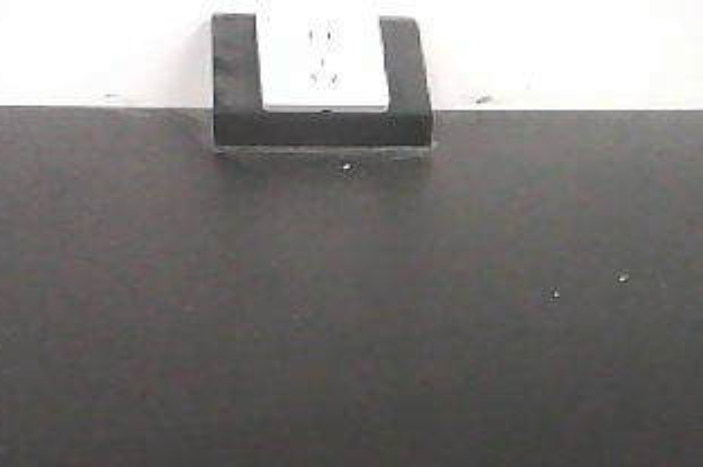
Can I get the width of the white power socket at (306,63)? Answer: About 3.3 inches
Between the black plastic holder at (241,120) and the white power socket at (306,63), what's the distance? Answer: About 2.5 inches
